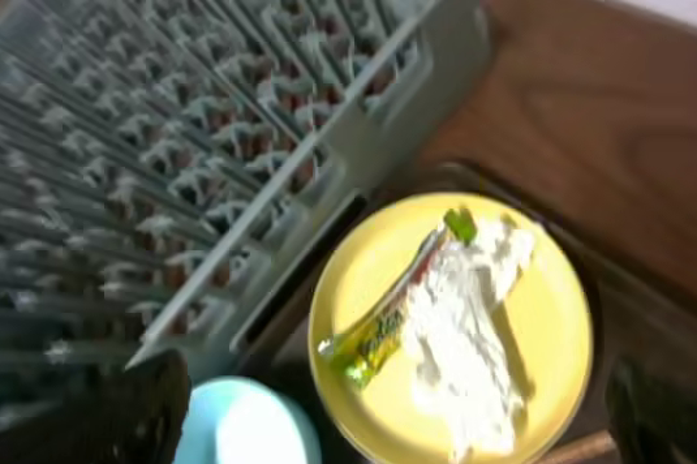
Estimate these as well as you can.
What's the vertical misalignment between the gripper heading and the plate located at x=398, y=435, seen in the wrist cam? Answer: 17.2 centimeters down.
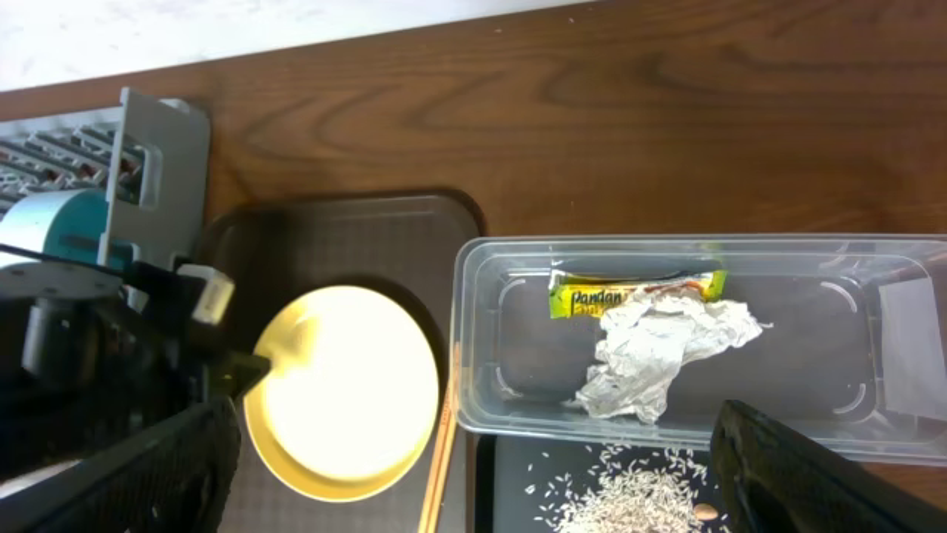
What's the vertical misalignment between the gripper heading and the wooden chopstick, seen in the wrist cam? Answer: 24.1 centimeters down.
